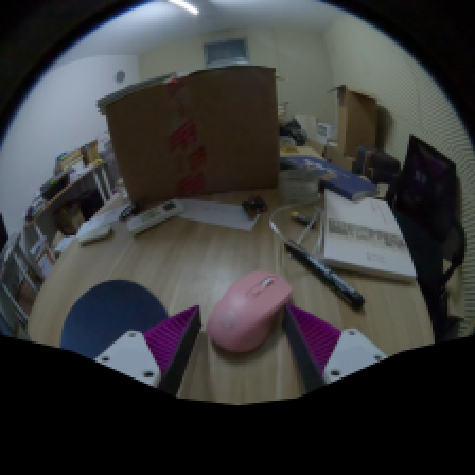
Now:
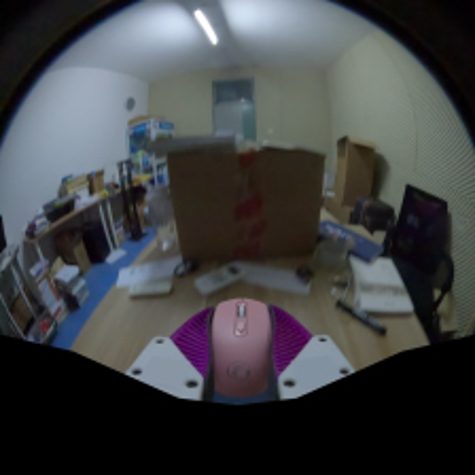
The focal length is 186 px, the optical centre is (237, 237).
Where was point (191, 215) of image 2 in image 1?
[130, 154]
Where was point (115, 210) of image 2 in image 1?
[111, 175]
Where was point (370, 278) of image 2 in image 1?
[348, 218]
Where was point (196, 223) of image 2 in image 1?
[135, 162]
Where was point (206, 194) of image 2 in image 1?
[140, 130]
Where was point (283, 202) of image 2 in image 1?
[222, 123]
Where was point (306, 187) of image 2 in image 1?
[251, 104]
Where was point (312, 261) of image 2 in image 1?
[272, 195]
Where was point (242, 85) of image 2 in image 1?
[235, 44]
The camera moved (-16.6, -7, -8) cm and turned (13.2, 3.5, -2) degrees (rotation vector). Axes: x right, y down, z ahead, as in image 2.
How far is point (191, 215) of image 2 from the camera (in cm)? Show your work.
In image 1: (130, 154)
Lens distortion: too large to triangulate
Depth by eye ≈ 47.5 cm
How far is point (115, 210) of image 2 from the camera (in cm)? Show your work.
In image 1: (111, 175)
Lens distortion: too large to triangulate
Depth by eye ≈ 242.6 cm
